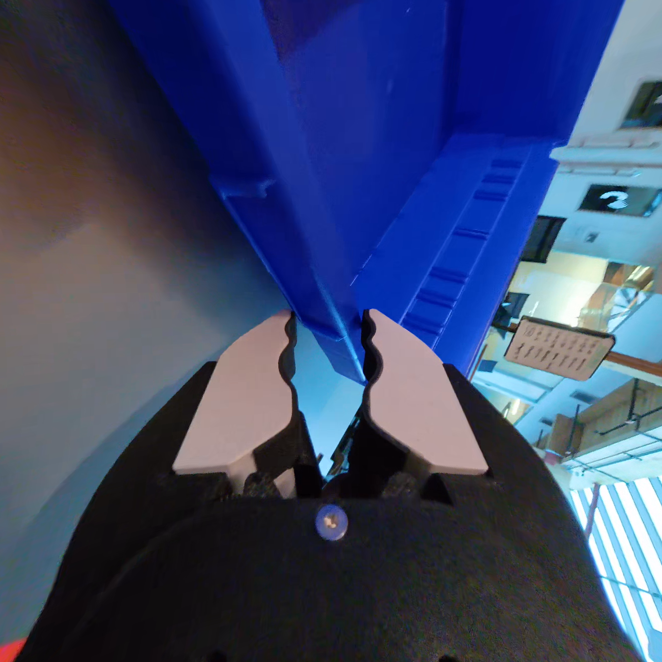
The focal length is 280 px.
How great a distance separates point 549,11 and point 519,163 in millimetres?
90

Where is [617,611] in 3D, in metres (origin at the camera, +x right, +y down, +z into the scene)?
(4.400, 4.305, 4.263)

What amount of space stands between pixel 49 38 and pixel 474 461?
0.456 feet

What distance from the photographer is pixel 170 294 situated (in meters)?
0.107

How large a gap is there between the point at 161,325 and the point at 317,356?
0.128 meters

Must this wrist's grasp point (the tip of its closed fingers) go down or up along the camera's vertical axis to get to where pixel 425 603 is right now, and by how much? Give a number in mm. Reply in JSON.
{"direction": "down", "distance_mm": 48}

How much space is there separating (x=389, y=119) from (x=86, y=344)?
0.212 m

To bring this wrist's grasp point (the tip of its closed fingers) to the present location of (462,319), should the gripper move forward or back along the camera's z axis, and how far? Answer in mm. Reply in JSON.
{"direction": "forward", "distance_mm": 39}

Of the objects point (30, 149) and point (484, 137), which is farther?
point (484, 137)

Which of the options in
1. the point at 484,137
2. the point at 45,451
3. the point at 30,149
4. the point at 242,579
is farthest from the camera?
the point at 484,137

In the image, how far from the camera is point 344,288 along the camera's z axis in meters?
0.114

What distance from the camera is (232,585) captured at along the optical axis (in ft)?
0.139

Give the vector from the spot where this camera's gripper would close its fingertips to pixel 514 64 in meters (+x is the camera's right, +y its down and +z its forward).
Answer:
(0.145, -0.202, 0.075)

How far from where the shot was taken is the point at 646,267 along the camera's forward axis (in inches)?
165.36

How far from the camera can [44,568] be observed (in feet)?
0.339

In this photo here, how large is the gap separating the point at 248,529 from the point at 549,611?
4.8 centimetres

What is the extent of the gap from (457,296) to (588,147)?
505.5 cm

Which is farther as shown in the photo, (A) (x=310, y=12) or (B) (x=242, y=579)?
(A) (x=310, y=12)

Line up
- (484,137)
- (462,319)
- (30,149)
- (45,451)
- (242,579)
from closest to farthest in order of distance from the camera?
1. (242,579)
2. (30,149)
3. (45,451)
4. (462,319)
5. (484,137)

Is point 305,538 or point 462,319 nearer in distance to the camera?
point 305,538

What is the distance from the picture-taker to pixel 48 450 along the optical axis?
0.092 metres

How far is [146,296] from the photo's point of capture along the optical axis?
100mm

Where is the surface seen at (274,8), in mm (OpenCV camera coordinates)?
(-21, -119, 102)

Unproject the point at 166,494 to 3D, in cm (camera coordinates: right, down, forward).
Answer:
(-3.4, 3.4, 5.7)

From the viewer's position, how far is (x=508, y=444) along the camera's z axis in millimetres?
68

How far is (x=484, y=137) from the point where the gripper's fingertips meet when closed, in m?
0.259

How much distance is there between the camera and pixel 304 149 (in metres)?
0.073
